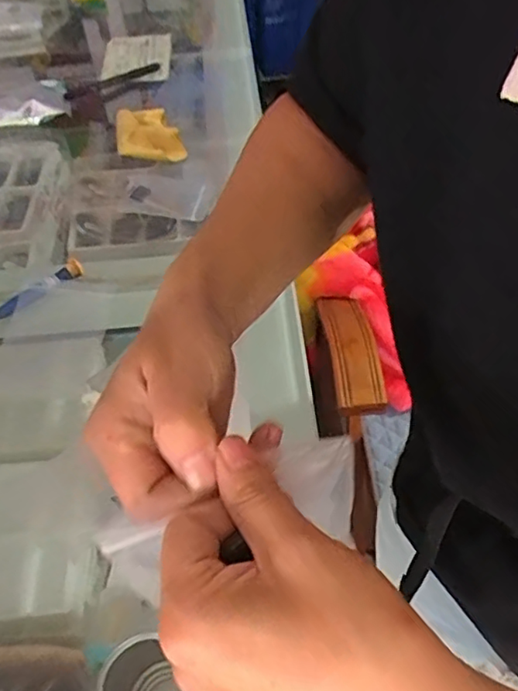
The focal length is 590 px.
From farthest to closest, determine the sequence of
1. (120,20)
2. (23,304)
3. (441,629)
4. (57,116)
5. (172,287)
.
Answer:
(120,20), (57,116), (23,304), (441,629), (172,287)

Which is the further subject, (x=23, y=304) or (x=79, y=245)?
(x=79, y=245)

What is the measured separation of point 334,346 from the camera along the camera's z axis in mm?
848

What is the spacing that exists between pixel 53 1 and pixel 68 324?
2.761 ft

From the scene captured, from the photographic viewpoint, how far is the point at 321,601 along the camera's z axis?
0.16m

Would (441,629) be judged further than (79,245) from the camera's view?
No

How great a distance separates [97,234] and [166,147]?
0.18 m

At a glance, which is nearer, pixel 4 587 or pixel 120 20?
pixel 4 587

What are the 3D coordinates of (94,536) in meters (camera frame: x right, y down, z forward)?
(-0.175, 0.203, 0.619)

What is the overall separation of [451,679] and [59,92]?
31.95 inches

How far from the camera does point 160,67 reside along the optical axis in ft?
2.74

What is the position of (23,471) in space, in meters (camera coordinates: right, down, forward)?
(-0.266, 0.144, 0.673)

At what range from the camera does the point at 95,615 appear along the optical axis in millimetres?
618

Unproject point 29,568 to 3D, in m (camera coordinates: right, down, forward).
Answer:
(-0.239, 0.232, 0.609)

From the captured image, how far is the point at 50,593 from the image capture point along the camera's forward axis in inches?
23.29

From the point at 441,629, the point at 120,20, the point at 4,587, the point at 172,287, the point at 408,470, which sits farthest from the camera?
the point at 120,20

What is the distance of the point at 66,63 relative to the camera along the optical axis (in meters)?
1.68

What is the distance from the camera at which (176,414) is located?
206 millimetres

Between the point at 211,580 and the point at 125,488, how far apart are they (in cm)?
5.1

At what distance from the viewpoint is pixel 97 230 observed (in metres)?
0.81

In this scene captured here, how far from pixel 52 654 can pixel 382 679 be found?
0.50 meters

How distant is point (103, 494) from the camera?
0.64 m
